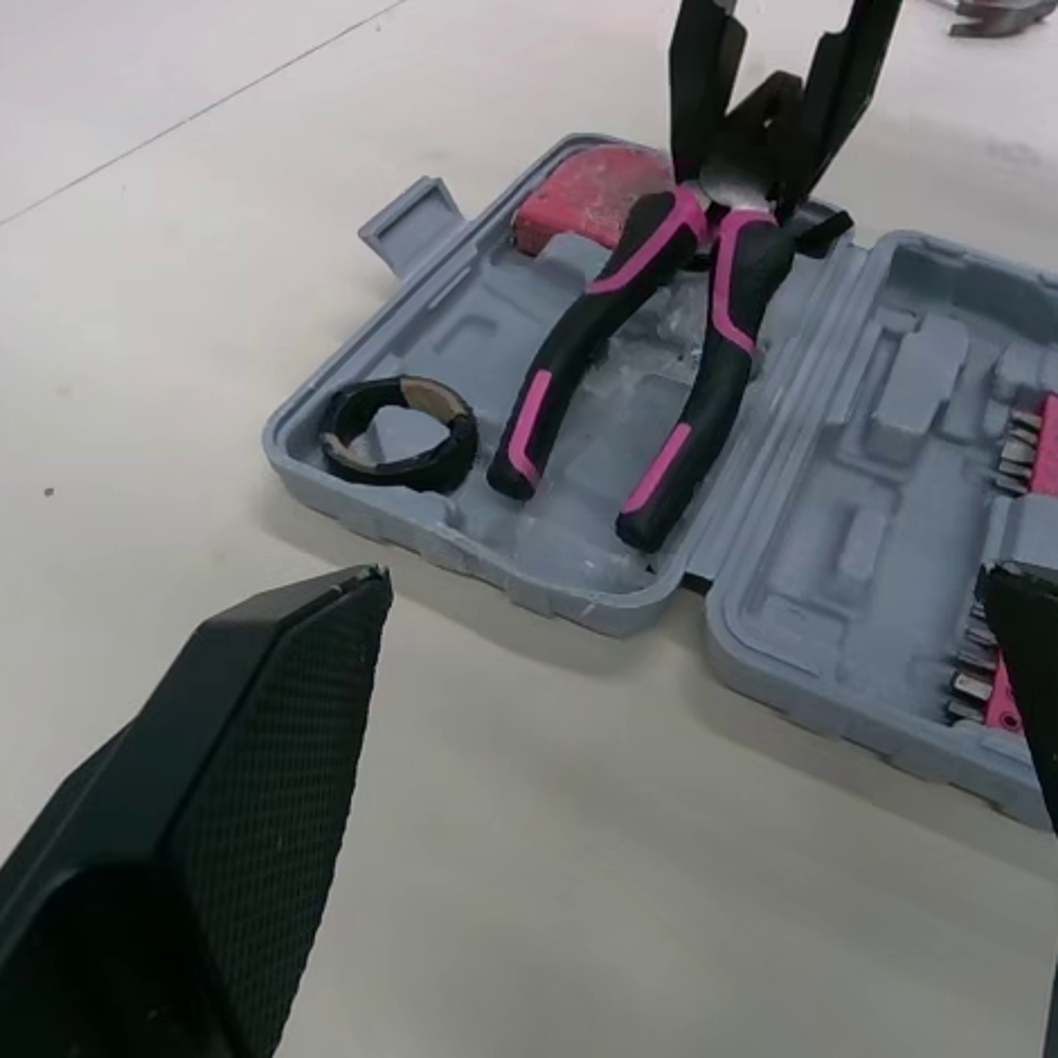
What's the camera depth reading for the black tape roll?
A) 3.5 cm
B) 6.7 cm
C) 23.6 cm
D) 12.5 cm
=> C
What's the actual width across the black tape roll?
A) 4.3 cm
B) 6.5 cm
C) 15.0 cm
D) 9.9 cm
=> A
